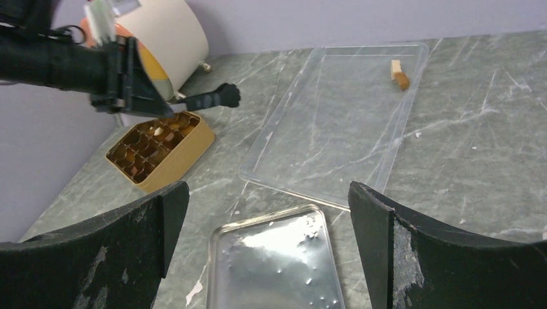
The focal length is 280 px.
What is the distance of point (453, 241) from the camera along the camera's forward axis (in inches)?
2.58

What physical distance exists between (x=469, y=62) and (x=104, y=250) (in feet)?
1.96

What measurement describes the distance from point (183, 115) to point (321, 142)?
12.27 inches

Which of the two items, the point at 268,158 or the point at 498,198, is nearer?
the point at 498,198

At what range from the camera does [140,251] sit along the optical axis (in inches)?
3.88

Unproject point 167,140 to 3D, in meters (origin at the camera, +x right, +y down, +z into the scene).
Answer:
(-0.233, -0.028, 0.585)

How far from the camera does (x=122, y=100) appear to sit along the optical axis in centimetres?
35.1

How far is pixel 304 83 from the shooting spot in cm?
61.2

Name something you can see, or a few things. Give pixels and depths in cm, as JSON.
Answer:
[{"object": "table", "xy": [267, 208], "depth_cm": 45.1}]

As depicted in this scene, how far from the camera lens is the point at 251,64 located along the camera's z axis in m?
0.74

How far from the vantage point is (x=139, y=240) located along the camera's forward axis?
98mm

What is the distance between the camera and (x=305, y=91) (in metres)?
0.59

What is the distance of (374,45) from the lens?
0.61m

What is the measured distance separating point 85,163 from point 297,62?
61.2 centimetres

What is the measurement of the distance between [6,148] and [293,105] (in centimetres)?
63.4

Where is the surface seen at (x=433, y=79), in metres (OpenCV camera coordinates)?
(0.276, -0.132, 0.496)

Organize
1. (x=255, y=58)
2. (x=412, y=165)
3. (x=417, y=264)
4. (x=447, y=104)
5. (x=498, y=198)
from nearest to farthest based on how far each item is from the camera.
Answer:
(x=417, y=264), (x=498, y=198), (x=412, y=165), (x=447, y=104), (x=255, y=58)

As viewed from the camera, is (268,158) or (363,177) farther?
(268,158)
